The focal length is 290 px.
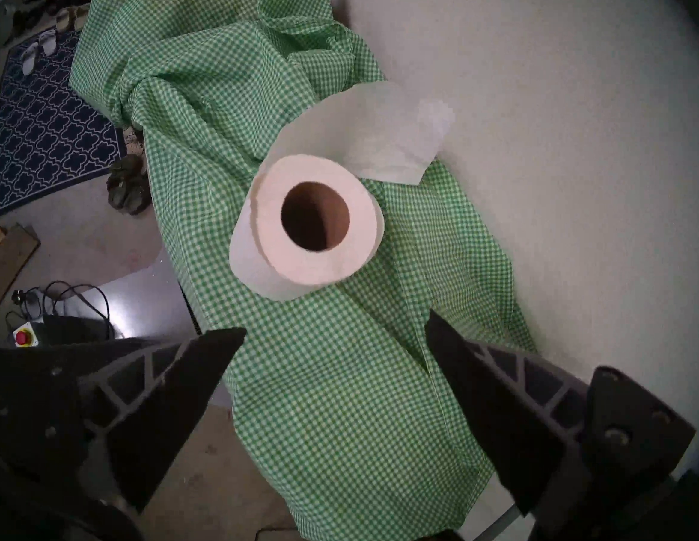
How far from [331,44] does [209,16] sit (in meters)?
0.16

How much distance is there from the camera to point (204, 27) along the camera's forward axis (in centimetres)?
29.5

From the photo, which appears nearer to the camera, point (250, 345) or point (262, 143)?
point (250, 345)

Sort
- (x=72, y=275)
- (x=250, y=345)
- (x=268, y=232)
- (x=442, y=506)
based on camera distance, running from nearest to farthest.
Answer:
(x=268, y=232), (x=250, y=345), (x=442, y=506), (x=72, y=275)

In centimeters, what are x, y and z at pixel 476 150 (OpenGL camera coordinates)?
(16.3, 15.2, -35.9)

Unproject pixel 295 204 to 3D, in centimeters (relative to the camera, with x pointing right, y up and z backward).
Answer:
(-3.8, 4.7, -20.3)

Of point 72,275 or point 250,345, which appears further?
point 72,275

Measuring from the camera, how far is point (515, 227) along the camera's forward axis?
1.168ft

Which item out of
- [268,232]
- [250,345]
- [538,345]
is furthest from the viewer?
[538,345]

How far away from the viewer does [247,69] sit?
28.3cm

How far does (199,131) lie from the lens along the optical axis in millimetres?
256

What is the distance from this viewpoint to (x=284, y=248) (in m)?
0.17

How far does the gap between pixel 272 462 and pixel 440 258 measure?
0.892 ft

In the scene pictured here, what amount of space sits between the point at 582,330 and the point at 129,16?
659 millimetres

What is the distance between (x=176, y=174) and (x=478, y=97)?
0.35 metres

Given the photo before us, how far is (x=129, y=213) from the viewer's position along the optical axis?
1.10 metres

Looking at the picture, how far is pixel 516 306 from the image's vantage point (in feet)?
1.28

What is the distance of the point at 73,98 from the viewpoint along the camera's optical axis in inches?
41.72

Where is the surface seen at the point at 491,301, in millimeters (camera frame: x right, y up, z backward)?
(185, -41, -376)

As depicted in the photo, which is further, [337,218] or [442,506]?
[442,506]

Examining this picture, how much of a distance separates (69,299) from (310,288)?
125.2 centimetres

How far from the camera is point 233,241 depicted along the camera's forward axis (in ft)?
0.74

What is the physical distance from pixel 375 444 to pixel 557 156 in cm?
34.4
